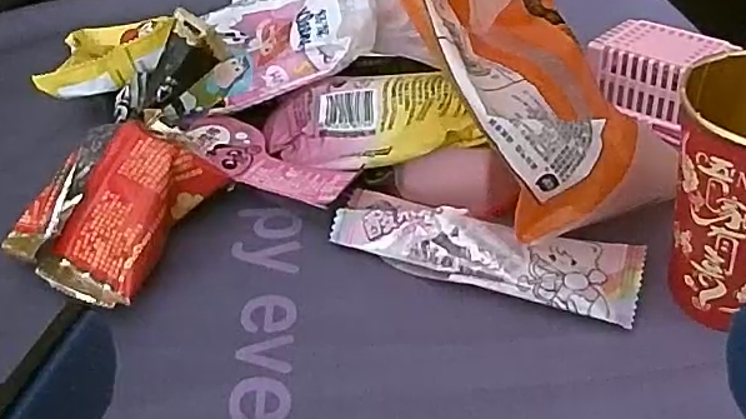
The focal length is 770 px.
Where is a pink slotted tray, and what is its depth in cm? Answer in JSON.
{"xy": [636, 63], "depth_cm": 36.3}
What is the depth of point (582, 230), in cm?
30.1
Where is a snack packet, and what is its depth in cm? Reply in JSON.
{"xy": [581, 277], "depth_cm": 26.0}
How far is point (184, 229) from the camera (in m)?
0.30
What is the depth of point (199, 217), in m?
0.31
